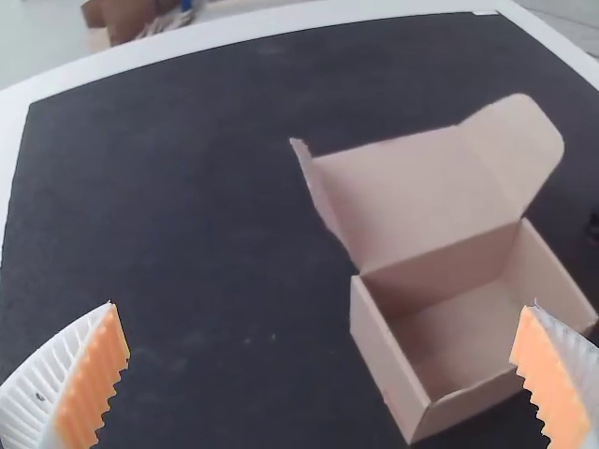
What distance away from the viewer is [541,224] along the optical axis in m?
0.563

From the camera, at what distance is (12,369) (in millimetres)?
432

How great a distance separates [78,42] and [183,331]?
3.008 metres

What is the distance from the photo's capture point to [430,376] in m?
0.437

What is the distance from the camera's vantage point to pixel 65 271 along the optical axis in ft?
1.717

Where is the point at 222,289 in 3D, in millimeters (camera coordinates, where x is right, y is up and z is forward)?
(-101, -56, 510)

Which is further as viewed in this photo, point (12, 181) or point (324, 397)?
point (12, 181)

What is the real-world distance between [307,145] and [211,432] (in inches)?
15.48

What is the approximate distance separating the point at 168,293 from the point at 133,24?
9.169ft

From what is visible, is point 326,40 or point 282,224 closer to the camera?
point 282,224

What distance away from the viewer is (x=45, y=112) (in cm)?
76.8

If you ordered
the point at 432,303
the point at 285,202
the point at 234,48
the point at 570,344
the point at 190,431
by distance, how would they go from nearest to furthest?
the point at 570,344, the point at 190,431, the point at 432,303, the point at 285,202, the point at 234,48

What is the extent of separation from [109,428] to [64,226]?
28.5 cm

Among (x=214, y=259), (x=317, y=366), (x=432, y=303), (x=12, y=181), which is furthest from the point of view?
(x=12, y=181)

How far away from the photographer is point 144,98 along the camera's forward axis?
2.508 feet

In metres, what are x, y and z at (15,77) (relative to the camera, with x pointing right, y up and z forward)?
(-1.928, 0.983, 2.528)

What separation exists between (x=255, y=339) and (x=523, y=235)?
0.877ft

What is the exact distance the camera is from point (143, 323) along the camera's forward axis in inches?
18.89

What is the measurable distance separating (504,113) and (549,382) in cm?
39.5

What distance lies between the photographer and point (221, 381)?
0.439 metres

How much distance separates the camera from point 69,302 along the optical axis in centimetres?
49.4

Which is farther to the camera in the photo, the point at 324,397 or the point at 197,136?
the point at 197,136

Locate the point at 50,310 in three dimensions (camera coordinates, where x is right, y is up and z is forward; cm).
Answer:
(-29.9, -8.4, 48.7)
